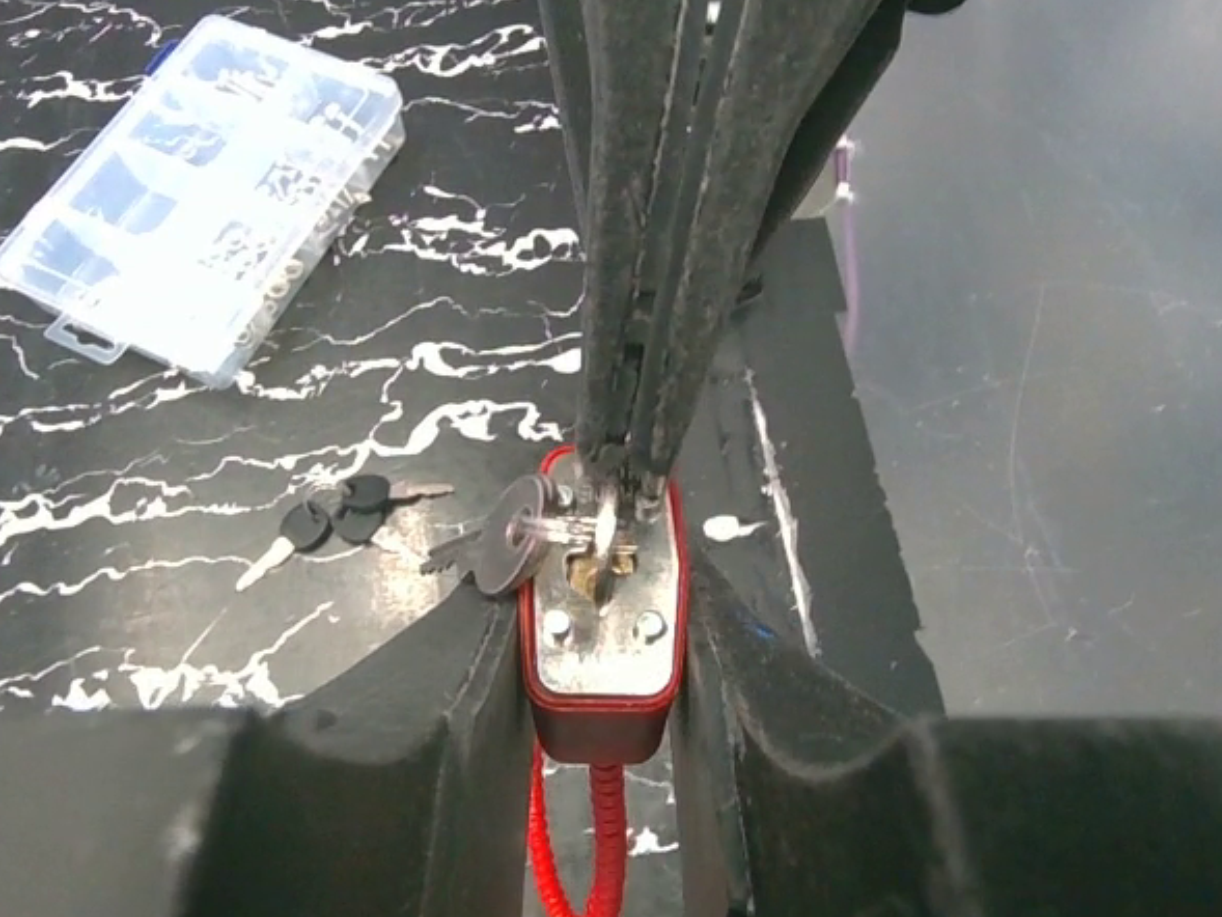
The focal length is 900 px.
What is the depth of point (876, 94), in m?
0.56
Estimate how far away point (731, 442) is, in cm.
47.0
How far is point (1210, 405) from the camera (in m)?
0.48
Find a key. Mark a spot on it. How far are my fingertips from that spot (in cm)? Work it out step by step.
Where the fingertips would meet: pixel (602, 553), depth ≈ 14.9 cm
Key: pixel (306, 525), depth ≈ 44.4 cm
Forward = object depth - fingertip depth = 44.4 - 14.9 = 29.5 cm
Right of the fingertips ≈ -15.1 cm
Down from the fingertips ≈ 2.2 cm
Distance = √(forward² + right² + down²) = √(29.5² + (-15.1)² + 2.2²) = 33.2 cm
